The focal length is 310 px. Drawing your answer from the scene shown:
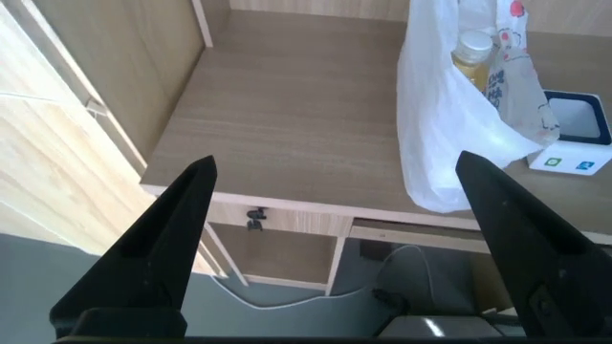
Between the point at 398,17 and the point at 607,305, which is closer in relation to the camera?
the point at 607,305

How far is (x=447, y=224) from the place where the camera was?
0.426 meters

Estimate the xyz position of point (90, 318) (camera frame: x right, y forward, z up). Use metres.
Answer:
(-0.042, 0.064, -0.028)

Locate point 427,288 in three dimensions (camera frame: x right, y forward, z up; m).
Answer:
(0.413, 1.025, -0.355)

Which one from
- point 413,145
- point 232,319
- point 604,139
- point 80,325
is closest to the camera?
point 80,325

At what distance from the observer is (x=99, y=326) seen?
6.4cm

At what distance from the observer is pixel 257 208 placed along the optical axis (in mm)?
466

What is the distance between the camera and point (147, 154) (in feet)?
1.630

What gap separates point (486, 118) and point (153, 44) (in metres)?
0.450

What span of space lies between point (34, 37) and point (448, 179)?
428 millimetres

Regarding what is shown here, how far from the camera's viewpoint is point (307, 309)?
39.19 inches

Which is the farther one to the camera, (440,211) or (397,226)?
(397,226)

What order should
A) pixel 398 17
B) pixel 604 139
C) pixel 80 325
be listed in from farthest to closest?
pixel 398 17 → pixel 604 139 → pixel 80 325

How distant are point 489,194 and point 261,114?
439 mm

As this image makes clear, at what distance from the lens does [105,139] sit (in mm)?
429

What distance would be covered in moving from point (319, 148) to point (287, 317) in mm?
700

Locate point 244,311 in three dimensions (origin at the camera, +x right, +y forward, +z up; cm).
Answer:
(-17.7, 99.3, -41.7)

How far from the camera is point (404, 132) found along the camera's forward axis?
0.390m

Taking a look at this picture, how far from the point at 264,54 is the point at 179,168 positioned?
0.283 meters

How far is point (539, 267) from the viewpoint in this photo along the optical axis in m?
0.084

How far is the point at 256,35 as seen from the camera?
0.631 metres

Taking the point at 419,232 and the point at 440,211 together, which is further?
the point at 419,232

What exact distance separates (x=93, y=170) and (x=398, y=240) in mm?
516
